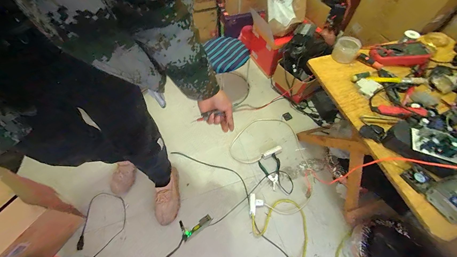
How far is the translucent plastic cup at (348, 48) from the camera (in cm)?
78.6
